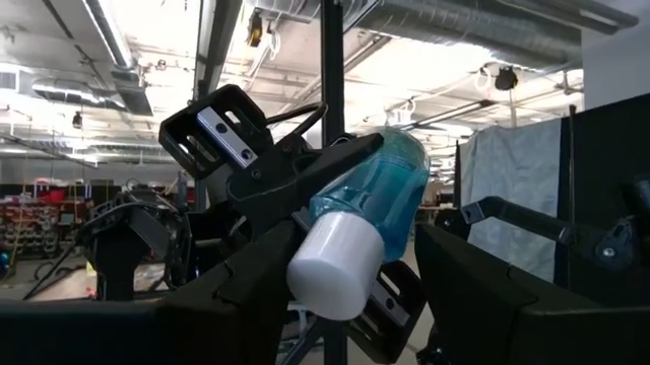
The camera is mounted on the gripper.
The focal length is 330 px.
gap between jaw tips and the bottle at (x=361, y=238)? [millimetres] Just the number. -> 16
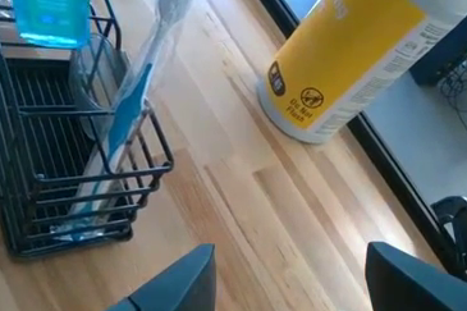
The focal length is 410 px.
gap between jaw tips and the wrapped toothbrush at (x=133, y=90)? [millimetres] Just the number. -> 148
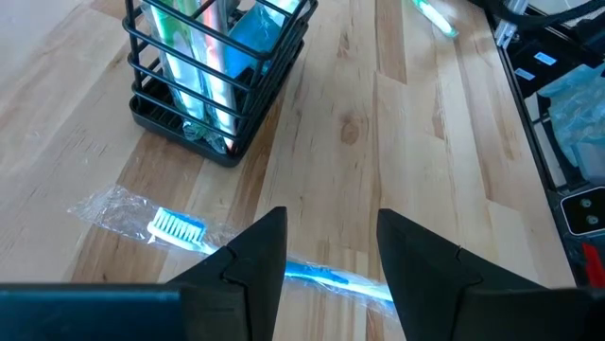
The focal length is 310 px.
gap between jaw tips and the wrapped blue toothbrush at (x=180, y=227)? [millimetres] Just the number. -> 105
